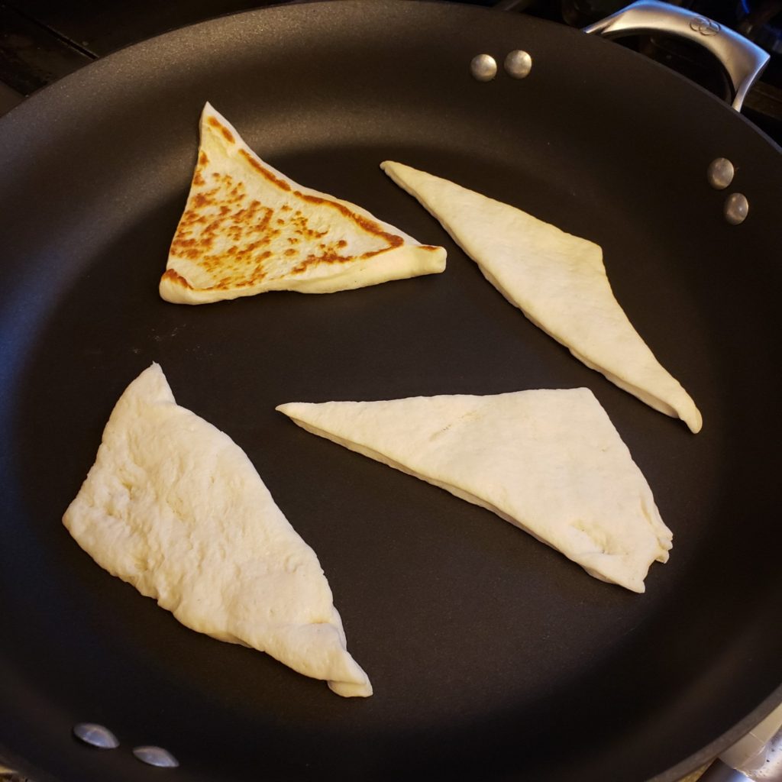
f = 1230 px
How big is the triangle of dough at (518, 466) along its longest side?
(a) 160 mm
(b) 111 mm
a
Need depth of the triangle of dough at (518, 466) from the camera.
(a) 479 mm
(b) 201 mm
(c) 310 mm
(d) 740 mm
a
